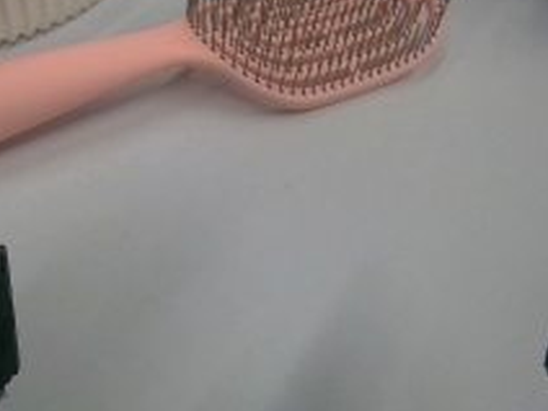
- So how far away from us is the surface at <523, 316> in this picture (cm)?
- 18.5 cm
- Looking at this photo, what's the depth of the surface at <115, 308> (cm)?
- 16.3 cm
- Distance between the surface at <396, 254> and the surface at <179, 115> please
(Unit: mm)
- 97 mm
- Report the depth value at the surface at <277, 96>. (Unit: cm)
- 21.8 cm
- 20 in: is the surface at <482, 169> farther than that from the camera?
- No
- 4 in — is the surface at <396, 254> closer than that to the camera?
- No
